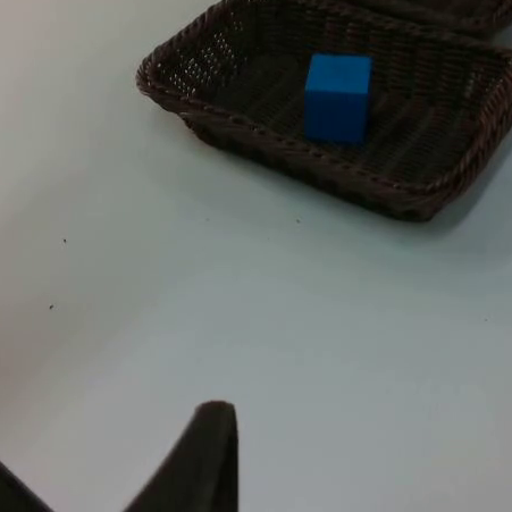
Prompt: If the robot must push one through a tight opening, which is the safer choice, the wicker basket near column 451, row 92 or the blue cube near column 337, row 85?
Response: The blue cube

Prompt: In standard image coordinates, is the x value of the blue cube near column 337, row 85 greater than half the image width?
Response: Yes

